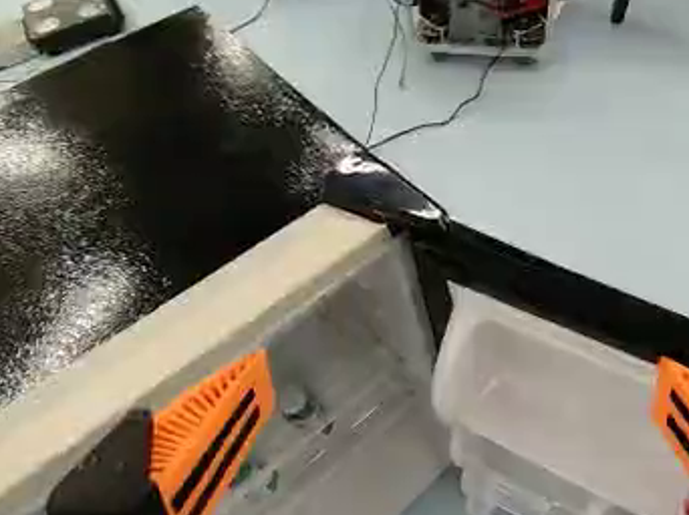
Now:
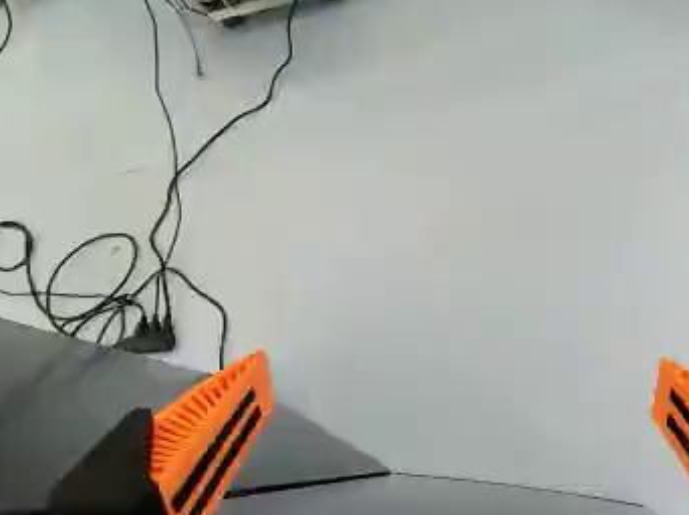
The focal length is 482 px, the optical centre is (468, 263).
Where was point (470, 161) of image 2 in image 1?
[607, 220]
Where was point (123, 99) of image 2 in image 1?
[334, 86]
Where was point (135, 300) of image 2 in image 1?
hidden
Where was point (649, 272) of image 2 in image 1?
out of view
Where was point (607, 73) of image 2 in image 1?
out of view
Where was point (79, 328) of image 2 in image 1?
hidden
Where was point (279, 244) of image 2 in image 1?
hidden
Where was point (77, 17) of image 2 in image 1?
[317, 17]
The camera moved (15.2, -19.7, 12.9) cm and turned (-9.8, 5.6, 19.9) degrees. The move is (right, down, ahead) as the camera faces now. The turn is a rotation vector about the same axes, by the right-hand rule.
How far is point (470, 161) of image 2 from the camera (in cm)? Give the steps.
Same point in image 1: (607, 220)
Lens distortion: small
Corrected for the turn = (607, 220) rotated by (9.8, -5.6, -19.9) degrees = (525, 100)
Disparity in y = 100 - 161 = -61 px
Pixels from centre = 100 - 263 = -163 px
Depth = (focal length * move down - pixels from centre * move ahead) / disparity = (482 * (-19.7) - (-163) * 12.9) / (-61) = (-9495.4 - (-2102.7)) / (-61) = -7392.7 / (-61) = 121.2 cm
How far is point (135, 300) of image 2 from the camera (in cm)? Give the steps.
Same point in image 1: hidden, so can't triangulate
Depth by eye ~ 116.9 cm
